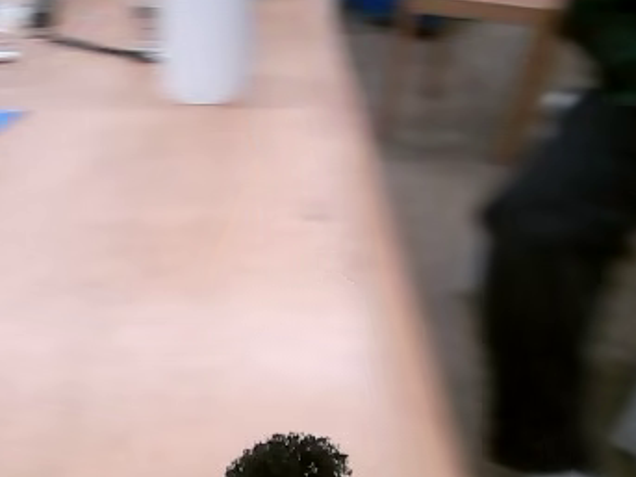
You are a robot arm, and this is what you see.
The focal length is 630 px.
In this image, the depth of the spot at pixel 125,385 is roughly 20.0 centimetres.
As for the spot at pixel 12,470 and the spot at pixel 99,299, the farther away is the spot at pixel 99,299.
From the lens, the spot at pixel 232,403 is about 20.1 centimetres away.
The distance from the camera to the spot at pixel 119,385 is 19.9 centimetres.
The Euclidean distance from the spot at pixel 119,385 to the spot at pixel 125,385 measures 0.2 centimetres.
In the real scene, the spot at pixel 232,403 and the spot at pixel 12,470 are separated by 7.0 centimetres, point to point.
